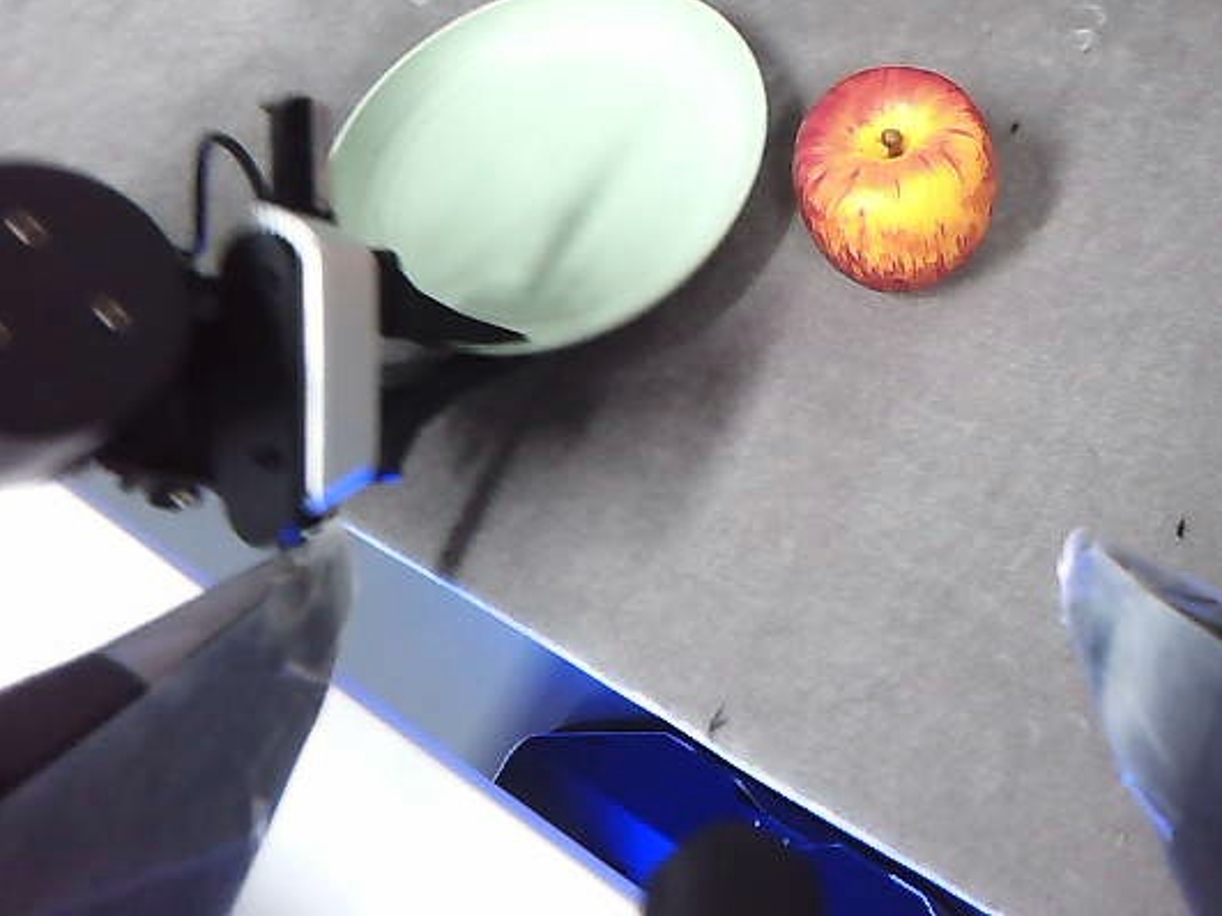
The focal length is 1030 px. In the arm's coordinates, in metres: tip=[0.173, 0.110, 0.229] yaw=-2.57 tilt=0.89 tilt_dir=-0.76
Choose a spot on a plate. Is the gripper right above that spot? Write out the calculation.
Plate: at (567, 146)
Going straight down, the gripper lands at: (905, 767)
Gap right in the picture: about -0.131 m
Gap up in the picture: about 0.266 m
Picture right, in the arm's axes = (cos(yaw), sin(yaw)) = (cos(-2.57), sin(-2.57)) = (-0.841, -0.541)
Picture up, in the arm's axes = (-sin(yaw), cos(yaw)) = (0.541, -0.841)
Move = gap right * picture right + gap up * picture up = -0.131 * (-0.841, -0.541) + 0.266 * (0.541, -0.841) = (0.254, -0.153) m
Target = tip + move = (0.173, 0.110) + (0.254, -0.153) = (0.427, -0.043) m
Length of the move = sqrt(0.254^2 + (-0.153)^2) = 0.297 m
Lined up (within 0.02 m)? 0.297 >= 0.02, so no
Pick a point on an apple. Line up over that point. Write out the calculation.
Apple: at (894, 173)
Going straight down, the gripper lands at: (905, 767)
Gap right in the picture: about 0.018 m
Gap up in the picture: about 0.174 m
Picture right, in the arm's axes = (cos(yaw), sin(yaw)) = (cos(-2.57), sin(-2.57)) = (-0.841, -0.541)
Picture up, in the arm's axes = (-sin(yaw), cos(yaw)) = (0.541, -0.841)
Move = gap right * picture right + gap up * picture up = 0.018 * (-0.841, -0.541) + 0.174 * (0.541, -0.841) = (0.079, -0.156) m
Target = tip + move = (0.173, 0.110) + (0.079, -0.156) = (0.252, -0.046) m
Length of the move = sqrt(0.079^2 + (-0.156)^2) = 0.175 m
Lined up already (within 0.02 m)? 0.175 >= 0.02, so no
